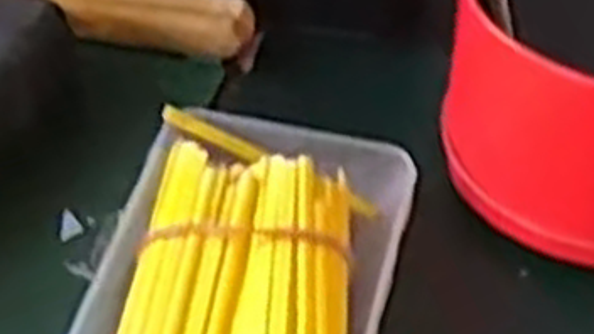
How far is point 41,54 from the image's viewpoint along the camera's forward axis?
37.7cm

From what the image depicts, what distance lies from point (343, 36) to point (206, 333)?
0.478ft

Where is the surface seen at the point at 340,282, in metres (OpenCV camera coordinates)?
(0.012, 0.032, 0.333)

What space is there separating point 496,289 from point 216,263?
8.4 cm

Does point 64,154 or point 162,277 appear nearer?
point 162,277

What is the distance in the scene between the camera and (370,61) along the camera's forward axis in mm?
426

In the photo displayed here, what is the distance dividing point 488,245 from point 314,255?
0.060 metres

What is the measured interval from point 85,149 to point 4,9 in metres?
0.052

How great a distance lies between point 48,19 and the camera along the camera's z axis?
0.377 metres

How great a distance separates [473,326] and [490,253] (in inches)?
0.90

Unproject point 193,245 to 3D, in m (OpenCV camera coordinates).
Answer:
(-0.029, 0.022, 0.332)

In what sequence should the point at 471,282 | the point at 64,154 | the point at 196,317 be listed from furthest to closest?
1. the point at 64,154
2. the point at 471,282
3. the point at 196,317

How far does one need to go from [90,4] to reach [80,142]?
48 mm

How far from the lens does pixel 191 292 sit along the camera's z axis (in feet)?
1.061

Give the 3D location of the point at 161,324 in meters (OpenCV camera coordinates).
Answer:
(-0.036, 0.042, 0.320)

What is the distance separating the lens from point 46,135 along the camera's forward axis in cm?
39.2

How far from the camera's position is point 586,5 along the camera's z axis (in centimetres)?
36.0

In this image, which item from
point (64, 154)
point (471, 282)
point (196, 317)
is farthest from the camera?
point (64, 154)

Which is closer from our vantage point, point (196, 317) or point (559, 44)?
point (196, 317)

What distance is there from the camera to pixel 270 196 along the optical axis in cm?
34.0

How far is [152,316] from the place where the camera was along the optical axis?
12.66 inches

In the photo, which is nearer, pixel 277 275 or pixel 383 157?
pixel 277 275

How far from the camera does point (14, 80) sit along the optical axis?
367 mm
